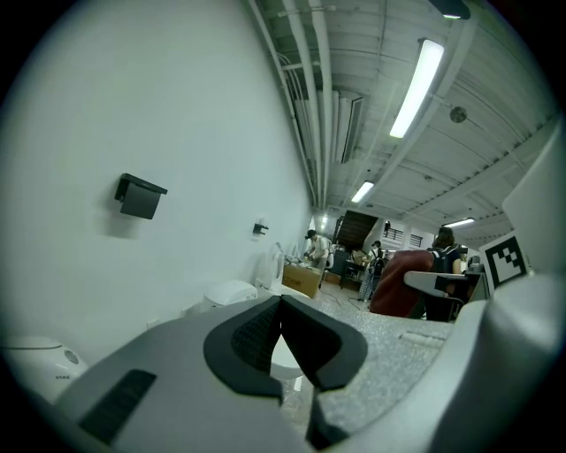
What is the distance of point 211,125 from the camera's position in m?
0.61

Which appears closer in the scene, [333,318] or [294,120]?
[333,318]

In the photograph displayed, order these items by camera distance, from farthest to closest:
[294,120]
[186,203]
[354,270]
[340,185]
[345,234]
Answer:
[345,234]
[354,270]
[340,185]
[294,120]
[186,203]

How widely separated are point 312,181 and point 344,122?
6.037ft

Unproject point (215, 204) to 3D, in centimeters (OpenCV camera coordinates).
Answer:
(-45.0, -15.5, 83.8)

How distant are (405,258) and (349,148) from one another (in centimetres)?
236.1

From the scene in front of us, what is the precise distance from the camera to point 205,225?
797mm

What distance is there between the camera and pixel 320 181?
9.945 feet

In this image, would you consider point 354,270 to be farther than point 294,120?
Yes

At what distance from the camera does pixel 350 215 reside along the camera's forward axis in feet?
14.58

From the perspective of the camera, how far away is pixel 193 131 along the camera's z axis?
0.53 metres

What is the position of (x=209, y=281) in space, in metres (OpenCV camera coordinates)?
(-0.558, 0.412, 0.908)

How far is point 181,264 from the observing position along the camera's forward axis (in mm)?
671

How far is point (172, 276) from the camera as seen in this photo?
0.62 m

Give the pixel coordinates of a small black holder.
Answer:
(140, 195)

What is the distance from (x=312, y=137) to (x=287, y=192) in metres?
0.93

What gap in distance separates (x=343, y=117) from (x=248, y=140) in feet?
4.30

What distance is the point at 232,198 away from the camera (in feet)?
3.22
